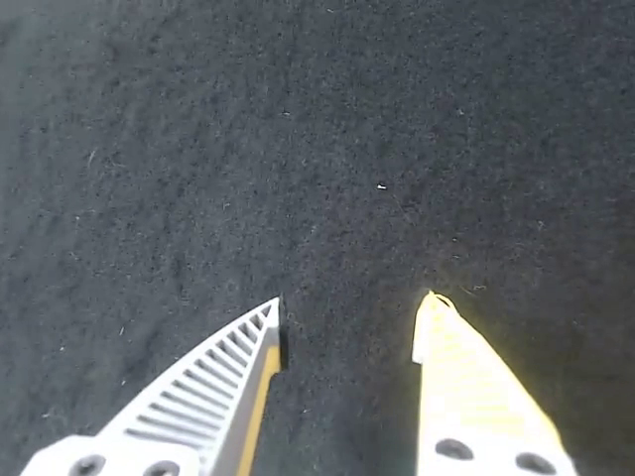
**Does the point at column 536, row 200 lie farther from the camera than the point at column 46, row 158?**
No

**Estimate the camera's range to the point at column 572, row 44.**
The depth is 181 mm.

**the depth at the point at column 163, row 194?**
188 mm or so.

**I want to know how far the point at column 476, row 20 is from the camera.**
I'd say 192 mm.

**depth from camera for the point at column 410, row 437**
143 mm from the camera.

**Depth reading at the point at column 525, row 361?**
It's roughly 146 mm from the lens.

